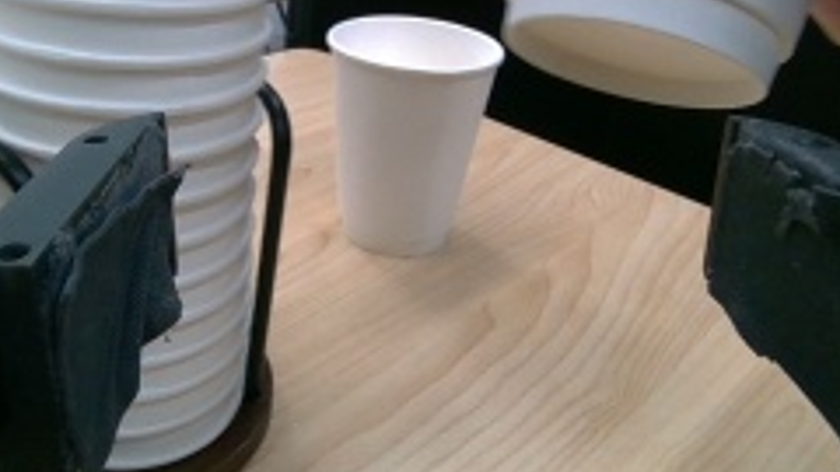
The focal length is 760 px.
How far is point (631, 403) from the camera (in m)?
0.317
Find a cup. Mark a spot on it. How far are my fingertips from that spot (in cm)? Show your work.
Where the fingertips would meet: pixel (432, 201), depth ≈ 11.4 cm
Cup: pixel (407, 215), depth ≈ 39.1 cm
Forward = object depth − fingertip depth = 39.1 − 11.4 = 27.7 cm
Right of the fingertips ≈ 1.1 cm
Down from the fingertips ≈ 2.5 cm
Total distance = √(forward² + right² + down²) = √(27.7² + 1.1² + 2.5²) = 27.8 cm
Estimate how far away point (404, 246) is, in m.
0.400
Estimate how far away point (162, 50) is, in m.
0.194
